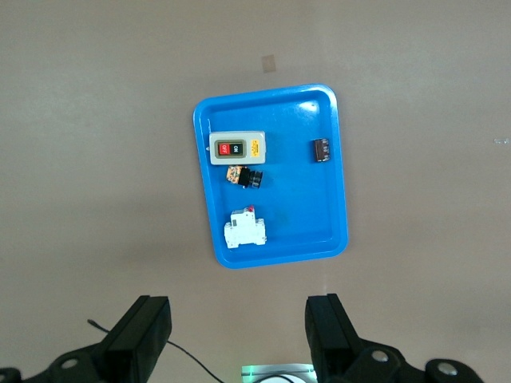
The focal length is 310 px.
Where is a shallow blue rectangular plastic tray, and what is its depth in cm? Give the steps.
Location: (299, 199)
Endpoints: (262, 91), (285, 262)
Apparent size = √((285 − 262)² + (262 − 91)²) = 173 px
Real size ≈ 33.2 cm
Distance from the camera = focal length × real size / apparent size = 310 × 33.2 / 173 = 59.5 cm
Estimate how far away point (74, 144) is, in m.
0.600
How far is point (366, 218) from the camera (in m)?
0.629
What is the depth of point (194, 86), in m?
0.579
